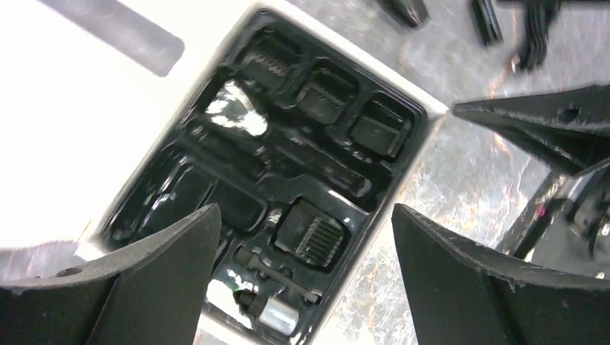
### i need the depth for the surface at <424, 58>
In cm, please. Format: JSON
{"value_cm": 35.7}

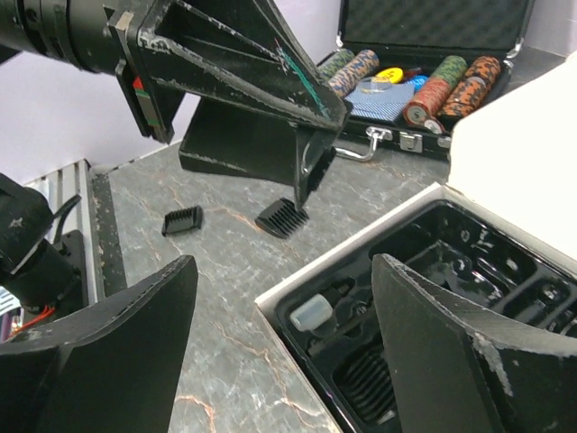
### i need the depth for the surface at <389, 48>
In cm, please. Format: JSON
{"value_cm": 64.9}

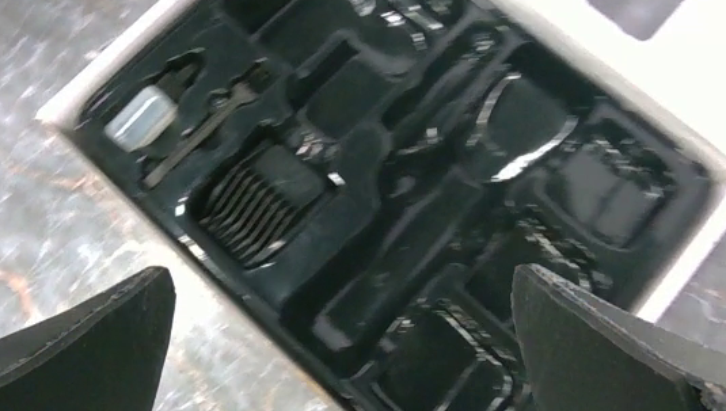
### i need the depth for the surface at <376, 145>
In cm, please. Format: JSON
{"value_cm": 28.3}

